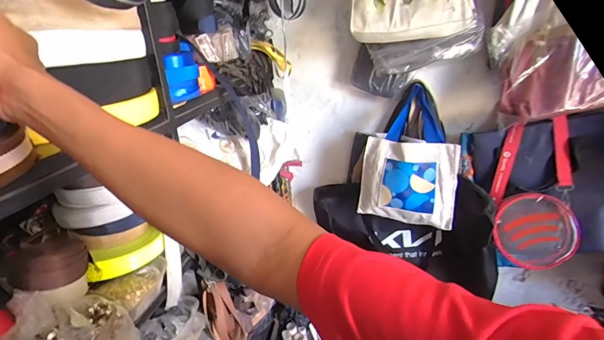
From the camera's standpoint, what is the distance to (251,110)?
89.1 cm

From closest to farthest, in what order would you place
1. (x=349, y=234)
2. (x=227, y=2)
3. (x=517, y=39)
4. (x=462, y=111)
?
(x=227, y=2) → (x=517, y=39) → (x=462, y=111) → (x=349, y=234)

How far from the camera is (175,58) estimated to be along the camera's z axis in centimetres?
64.9

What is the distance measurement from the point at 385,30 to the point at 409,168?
381 mm

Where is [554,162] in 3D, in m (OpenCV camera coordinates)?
(0.762, -0.022, 1.052)

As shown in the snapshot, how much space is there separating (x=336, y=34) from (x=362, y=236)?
26.85 inches

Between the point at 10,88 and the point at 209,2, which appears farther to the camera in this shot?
the point at 209,2

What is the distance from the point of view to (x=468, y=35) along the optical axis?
0.974 m

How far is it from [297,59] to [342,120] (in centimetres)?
26.7

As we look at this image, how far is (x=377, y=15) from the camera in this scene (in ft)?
2.780

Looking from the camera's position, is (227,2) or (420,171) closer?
(227,2)

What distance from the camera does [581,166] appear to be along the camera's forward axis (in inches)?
37.84

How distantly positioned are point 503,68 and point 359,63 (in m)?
0.392

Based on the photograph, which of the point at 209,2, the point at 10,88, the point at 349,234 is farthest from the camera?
the point at 349,234

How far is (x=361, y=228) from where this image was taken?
48.10 inches

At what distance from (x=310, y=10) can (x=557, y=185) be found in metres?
0.863

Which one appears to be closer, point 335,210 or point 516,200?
point 516,200

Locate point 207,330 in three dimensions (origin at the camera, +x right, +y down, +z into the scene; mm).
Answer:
(-210, 357, 776)

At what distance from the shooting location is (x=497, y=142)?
1.024m

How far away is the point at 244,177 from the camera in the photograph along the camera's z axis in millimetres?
280

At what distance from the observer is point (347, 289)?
0.221 m

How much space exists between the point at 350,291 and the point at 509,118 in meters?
0.947

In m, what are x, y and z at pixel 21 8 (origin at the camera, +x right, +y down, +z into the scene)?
(-0.314, -0.180, 0.391)
